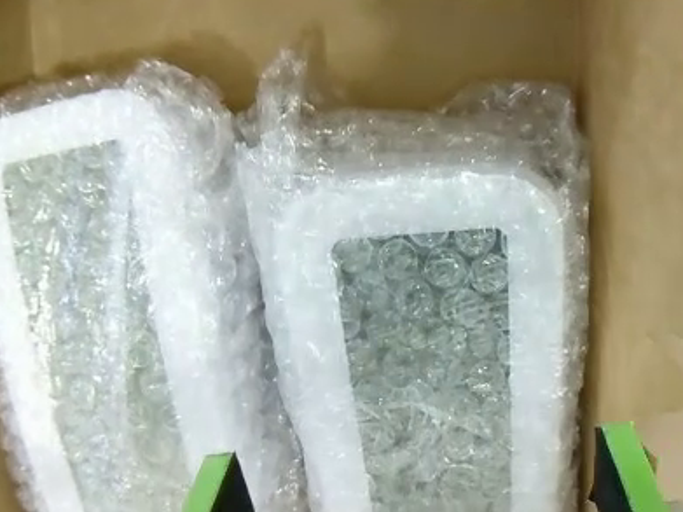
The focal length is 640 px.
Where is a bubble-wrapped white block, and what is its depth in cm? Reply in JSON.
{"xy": [423, 249], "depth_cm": 14.5}
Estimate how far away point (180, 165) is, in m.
0.147
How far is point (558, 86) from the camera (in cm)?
17.9
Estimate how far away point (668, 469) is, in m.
0.233
